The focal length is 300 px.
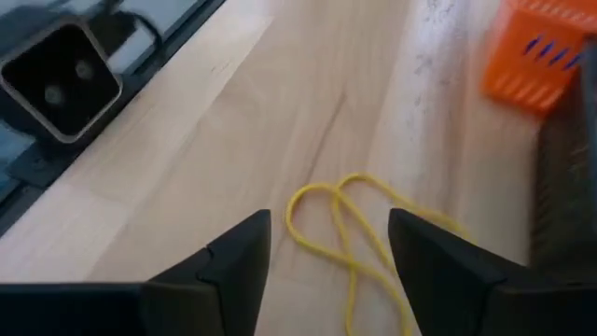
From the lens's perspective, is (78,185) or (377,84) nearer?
(78,185)

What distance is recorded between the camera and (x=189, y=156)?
15.2 centimetres

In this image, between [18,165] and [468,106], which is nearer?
[18,165]

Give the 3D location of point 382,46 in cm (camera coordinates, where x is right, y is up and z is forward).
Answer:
(5.8, 8.6, 21.0)

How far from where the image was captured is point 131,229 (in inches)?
5.11

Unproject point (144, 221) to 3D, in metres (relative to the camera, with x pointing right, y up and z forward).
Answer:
(-0.069, -0.023, 0.132)

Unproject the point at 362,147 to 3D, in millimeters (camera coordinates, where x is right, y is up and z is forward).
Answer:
(33, 12, 160)

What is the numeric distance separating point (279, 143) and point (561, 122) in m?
0.130

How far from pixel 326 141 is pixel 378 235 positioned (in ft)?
0.184

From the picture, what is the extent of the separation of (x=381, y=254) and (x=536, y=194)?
8.3 cm

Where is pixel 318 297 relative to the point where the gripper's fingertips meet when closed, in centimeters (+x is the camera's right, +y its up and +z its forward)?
(-0.3, -3.2, 0.9)

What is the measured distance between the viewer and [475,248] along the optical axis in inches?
2.86

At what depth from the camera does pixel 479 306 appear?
0.060m

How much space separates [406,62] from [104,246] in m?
0.200

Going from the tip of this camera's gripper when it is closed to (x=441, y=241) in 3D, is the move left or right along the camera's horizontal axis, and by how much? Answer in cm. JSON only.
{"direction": "right", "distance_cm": 2.6}

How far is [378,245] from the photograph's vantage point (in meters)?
0.131

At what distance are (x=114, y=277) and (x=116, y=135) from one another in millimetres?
75

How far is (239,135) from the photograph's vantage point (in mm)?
160

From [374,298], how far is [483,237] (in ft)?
0.195

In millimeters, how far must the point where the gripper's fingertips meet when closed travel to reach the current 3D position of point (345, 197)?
36

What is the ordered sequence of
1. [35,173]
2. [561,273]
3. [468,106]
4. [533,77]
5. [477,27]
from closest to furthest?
[561,273], [35,173], [533,77], [468,106], [477,27]

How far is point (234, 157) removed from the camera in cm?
15.3

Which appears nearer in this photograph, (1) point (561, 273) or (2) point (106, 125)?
(1) point (561, 273)

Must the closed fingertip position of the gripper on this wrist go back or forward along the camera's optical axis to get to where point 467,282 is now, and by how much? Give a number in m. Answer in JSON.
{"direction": "back", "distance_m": 0.046}

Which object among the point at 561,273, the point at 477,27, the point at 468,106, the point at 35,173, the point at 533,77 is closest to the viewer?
the point at 561,273

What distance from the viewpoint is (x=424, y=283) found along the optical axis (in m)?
0.080

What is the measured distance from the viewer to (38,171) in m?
0.140
